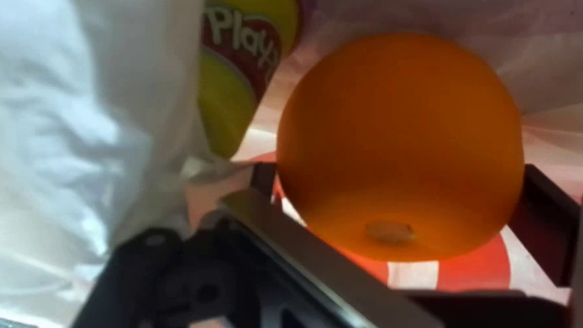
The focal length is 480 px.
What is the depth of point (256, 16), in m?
0.125
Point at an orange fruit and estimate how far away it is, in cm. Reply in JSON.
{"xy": [397, 133], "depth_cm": 12.1}
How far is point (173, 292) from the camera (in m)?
0.099
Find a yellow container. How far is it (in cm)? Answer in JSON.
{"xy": [251, 27], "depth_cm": 12.3}
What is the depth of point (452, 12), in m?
0.139
